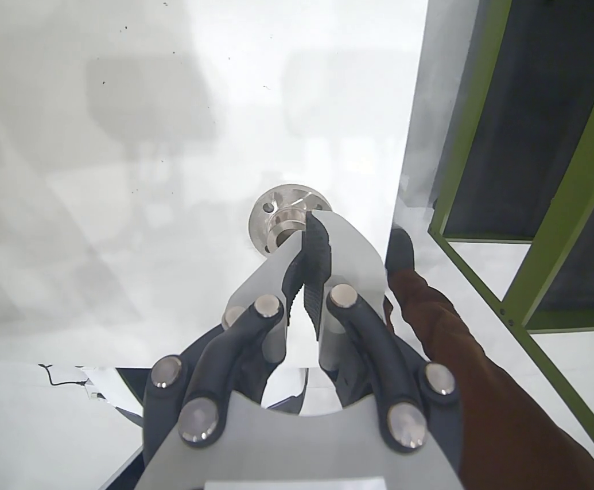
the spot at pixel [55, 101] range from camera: 14.6cm.
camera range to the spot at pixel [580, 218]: 33.8cm.
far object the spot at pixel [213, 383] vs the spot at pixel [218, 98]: The spot at pixel [218, 98].
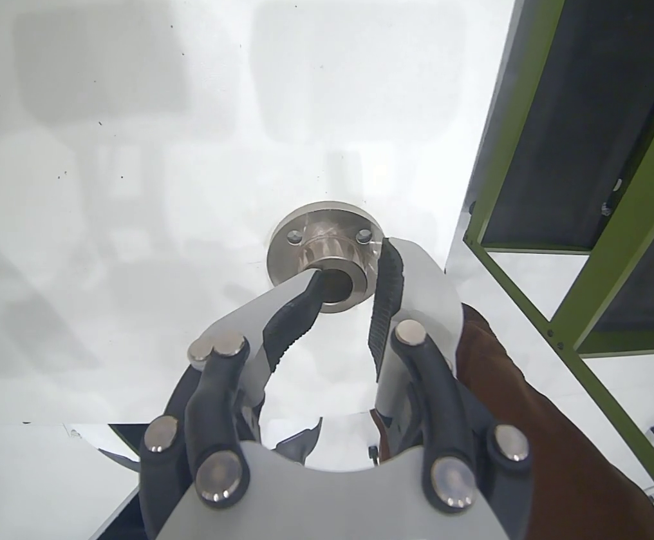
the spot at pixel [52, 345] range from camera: 17.4cm.
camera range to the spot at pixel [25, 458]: 135.7cm.
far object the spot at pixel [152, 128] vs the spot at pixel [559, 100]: The spot at pixel [559, 100].
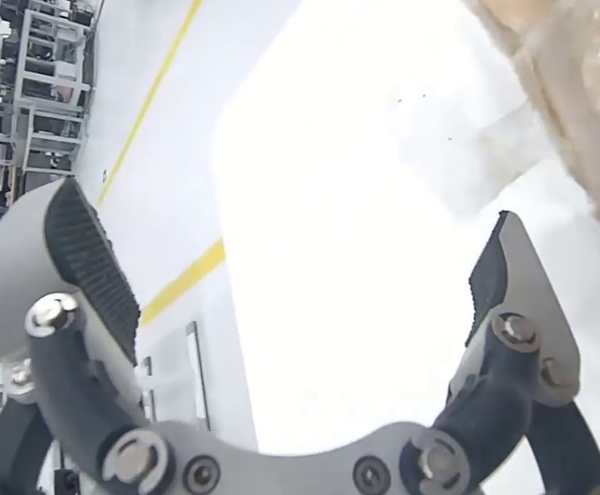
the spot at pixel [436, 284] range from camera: 27.6cm.
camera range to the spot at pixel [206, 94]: 191.7cm.
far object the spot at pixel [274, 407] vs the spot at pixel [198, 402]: The spot at pixel [198, 402].
